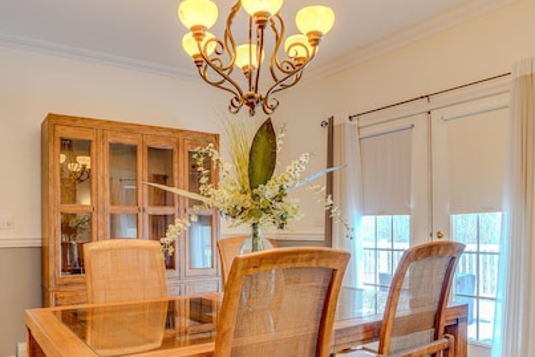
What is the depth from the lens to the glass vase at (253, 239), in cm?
197.2
